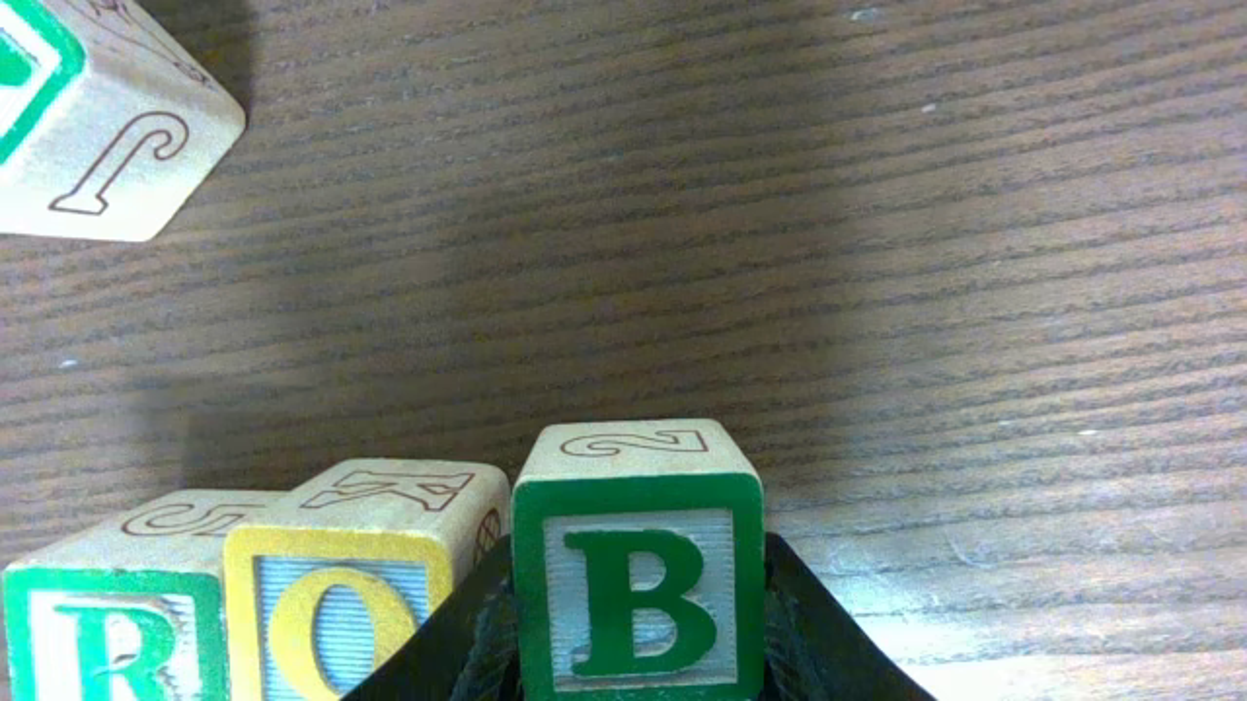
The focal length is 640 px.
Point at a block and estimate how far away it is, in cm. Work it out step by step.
Pixel: (347, 563)
Edge pixels: (226, 580), (458, 580)
Span in pixels = 458 - 226 = 232 px
Actual span ~ 3.0 cm
Distance = focal length * actual span / span in pixels = 640 * 3.0 / 232 = 8.3 cm
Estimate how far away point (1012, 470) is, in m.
0.104
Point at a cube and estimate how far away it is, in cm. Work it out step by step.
Pixel: (638, 489)
Edge pixels: (513, 559), (762, 559)
Span in pixels = 762 - 513 = 249 px
Actual span ~ 3.0 cm
Distance = focal length * actual span / span in pixels = 640 * 3.0 / 249 = 7.7 cm
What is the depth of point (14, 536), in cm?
11.4
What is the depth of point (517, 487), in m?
0.076
